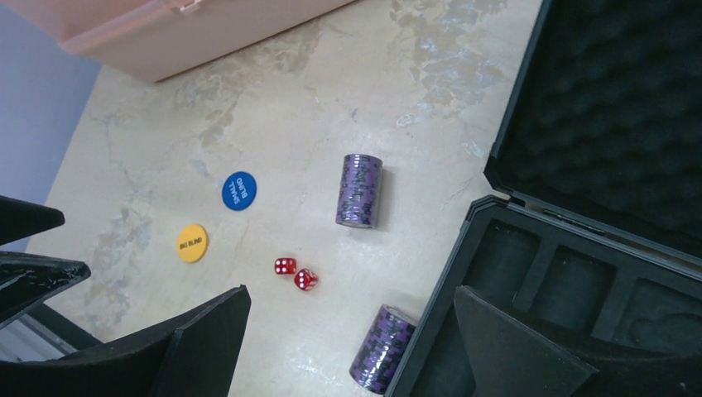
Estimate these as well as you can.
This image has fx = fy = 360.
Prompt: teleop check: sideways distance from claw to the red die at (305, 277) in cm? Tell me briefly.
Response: 4.9 cm to the left.

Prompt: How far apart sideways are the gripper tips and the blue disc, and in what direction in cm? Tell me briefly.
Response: Probably 13.7 cm to the left.

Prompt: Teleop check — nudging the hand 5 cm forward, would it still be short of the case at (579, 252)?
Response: yes

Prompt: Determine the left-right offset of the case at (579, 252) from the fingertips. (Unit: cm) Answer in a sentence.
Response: It's 16.8 cm to the right.

